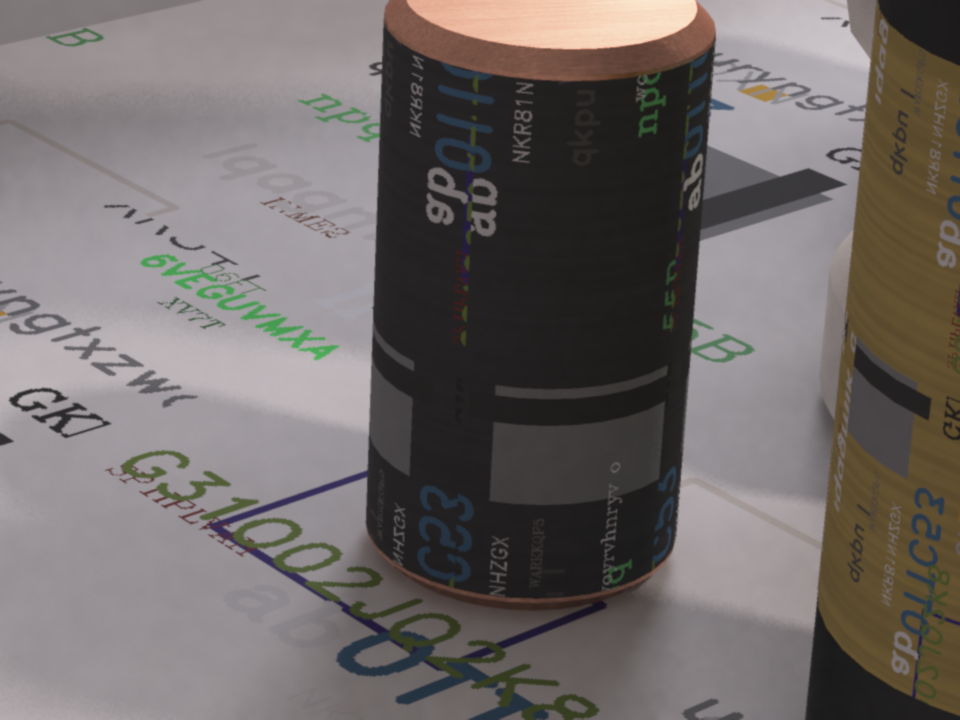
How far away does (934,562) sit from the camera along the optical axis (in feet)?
1.874

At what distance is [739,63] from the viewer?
999 mm

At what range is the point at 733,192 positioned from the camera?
904mm

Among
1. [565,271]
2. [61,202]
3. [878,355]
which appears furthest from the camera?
[61,202]

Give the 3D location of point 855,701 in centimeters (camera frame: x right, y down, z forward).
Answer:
(6.7, 6.1, 59.6)

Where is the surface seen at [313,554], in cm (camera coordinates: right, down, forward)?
(-3.5, 4.1, 70.5)

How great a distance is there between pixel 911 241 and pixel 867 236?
1.6cm

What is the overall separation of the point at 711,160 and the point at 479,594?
271 mm

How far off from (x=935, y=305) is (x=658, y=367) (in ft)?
0.408

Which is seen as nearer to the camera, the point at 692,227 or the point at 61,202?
the point at 692,227

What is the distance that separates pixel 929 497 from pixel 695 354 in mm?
242

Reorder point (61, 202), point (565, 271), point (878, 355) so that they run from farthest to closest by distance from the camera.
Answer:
point (61, 202), point (565, 271), point (878, 355)

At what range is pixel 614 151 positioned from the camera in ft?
2.112

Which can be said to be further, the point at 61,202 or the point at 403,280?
the point at 61,202

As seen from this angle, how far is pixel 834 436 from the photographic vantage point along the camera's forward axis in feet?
1.968

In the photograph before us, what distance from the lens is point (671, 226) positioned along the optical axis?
2.167 feet

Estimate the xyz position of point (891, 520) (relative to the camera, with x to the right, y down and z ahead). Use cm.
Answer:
(7.1, 2.8, 57.7)

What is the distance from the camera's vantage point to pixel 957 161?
0.544 meters

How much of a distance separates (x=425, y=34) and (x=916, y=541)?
0.147 m

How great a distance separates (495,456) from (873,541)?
0.109 m

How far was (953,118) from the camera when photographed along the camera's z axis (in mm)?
542

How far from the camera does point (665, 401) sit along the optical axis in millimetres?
679
